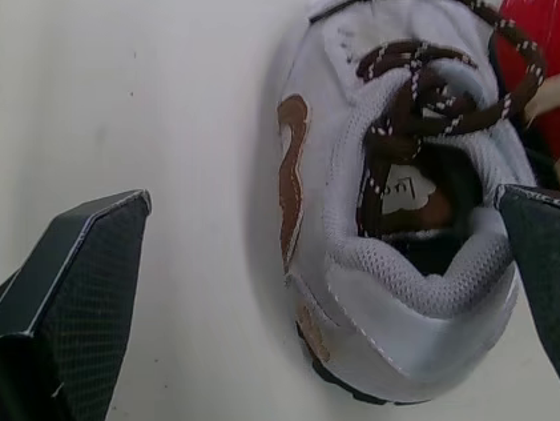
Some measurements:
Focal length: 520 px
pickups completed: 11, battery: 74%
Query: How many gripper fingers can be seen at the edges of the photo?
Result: Two
Query: Work out how far the spot at pixel (x=17, y=321) is from the camera's viewpoint.
Result: 0.060 m.
Query: For this image, determine the depth of the small white shoe at (x=347, y=308).
Result: 0.114 m.
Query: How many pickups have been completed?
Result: 11 pickups
Query: In terms of distance to the camera, which is greater: the spot at pixel (x=468, y=351) or the spot at pixel (x=71, y=185)?
Result: The spot at pixel (x=71, y=185).
Query: Determine whether the spot at pixel (x=172, y=135) is positioned farther from the camera than the spot at pixel (x=301, y=89).
Result: Yes.
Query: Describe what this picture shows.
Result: A white or light grey shoe with brown and white laces sits on a pale surface between two dark gripper fingers, with something red in the upper right corner.
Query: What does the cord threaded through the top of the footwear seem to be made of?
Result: Woven fabric
